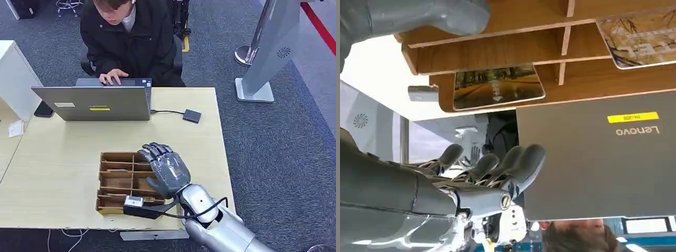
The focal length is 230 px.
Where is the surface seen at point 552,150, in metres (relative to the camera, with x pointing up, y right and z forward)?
(-0.037, 0.067, 0.348)

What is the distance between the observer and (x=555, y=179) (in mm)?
330

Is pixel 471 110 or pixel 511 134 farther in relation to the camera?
pixel 511 134

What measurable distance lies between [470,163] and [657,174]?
5.964 ft

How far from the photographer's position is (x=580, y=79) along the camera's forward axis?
174 millimetres

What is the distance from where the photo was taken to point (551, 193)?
0.321m

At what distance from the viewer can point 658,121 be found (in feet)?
1.154

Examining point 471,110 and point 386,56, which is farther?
point 386,56

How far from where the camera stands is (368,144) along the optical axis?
48.84 inches

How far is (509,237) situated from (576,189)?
5.901ft

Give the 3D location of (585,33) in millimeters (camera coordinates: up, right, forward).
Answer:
(62, 51, 155)

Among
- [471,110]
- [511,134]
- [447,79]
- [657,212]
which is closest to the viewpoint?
[471,110]

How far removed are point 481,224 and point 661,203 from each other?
1.780m

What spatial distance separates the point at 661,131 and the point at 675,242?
6087 mm

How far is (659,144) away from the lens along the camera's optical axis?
0.337m

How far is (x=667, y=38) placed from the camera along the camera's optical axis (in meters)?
0.120

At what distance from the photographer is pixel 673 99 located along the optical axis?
365 mm

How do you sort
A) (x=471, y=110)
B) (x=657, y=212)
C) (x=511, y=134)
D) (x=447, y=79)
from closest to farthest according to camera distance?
1. (x=471, y=110)
2. (x=447, y=79)
3. (x=657, y=212)
4. (x=511, y=134)

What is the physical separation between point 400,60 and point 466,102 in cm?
26.7

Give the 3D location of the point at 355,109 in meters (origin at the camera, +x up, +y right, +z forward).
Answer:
(0.103, -0.915, 1.288)

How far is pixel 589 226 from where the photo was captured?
0.603m

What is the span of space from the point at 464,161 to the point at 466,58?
1.975 m

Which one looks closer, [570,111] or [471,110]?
[471,110]
